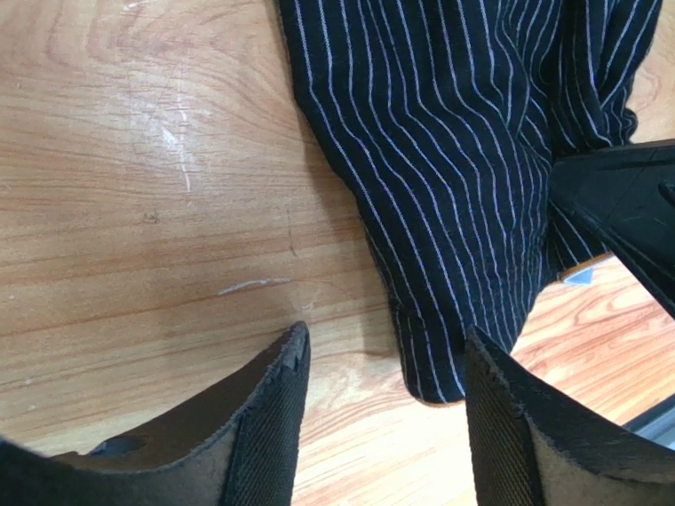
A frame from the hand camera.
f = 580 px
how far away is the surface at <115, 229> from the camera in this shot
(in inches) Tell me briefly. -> 4.8in.
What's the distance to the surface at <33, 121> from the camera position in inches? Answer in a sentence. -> It's roughly 4.3in from the lens.
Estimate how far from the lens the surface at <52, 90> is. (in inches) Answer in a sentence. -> That's 4.3in.
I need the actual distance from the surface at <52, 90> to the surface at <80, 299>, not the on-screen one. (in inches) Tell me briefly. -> Straight line: 1.6in.
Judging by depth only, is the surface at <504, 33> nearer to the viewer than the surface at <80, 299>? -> No
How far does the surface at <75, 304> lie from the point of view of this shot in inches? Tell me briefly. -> Maybe 4.8in.
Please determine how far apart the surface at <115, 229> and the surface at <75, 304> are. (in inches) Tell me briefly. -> 0.7in
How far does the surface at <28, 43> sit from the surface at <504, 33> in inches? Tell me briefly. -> roughly 4.4in
